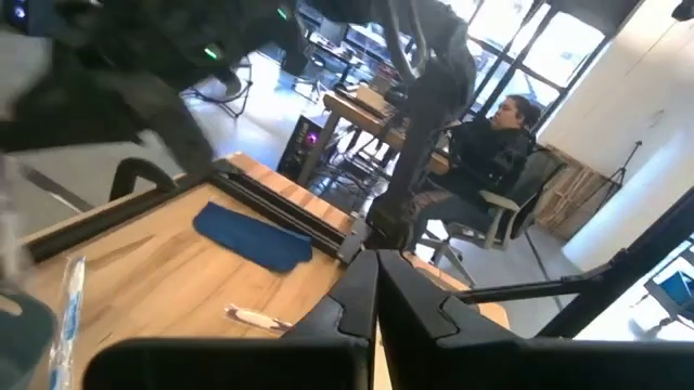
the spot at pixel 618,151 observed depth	403.2 cm
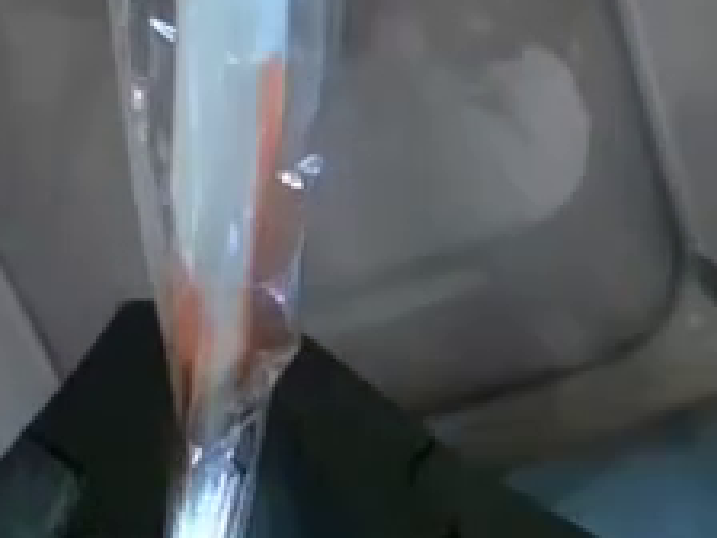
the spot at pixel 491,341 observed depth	20.7 cm
